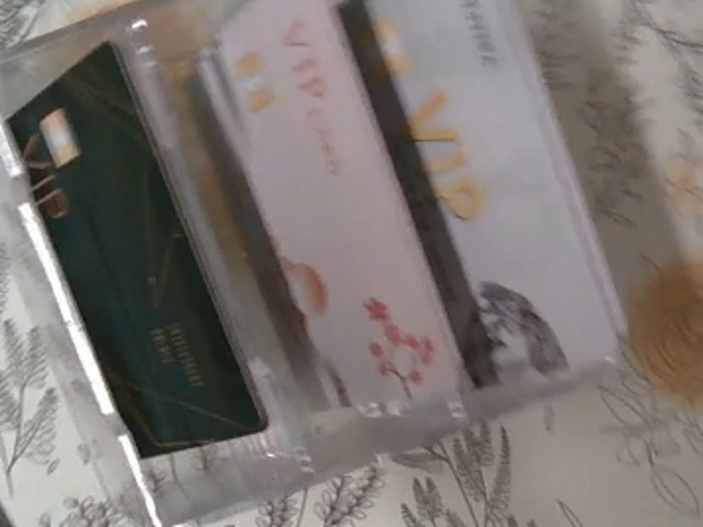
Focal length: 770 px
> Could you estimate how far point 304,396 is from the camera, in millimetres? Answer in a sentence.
From the viewpoint of this photo, point 304,396 is 165 mm away.
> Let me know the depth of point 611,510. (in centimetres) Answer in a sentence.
Point 611,510 sits 21.5 cm from the camera.
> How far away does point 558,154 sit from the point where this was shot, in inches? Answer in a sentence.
Point 558,154 is at a depth of 5.8 in.
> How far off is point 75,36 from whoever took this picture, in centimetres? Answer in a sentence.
In this image, the depth of point 75,36 is roughly 16.9 cm.
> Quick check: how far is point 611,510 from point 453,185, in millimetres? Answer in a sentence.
The 3D distance between point 611,510 and point 453,185 comes to 118 mm.
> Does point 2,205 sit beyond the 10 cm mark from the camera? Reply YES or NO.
YES
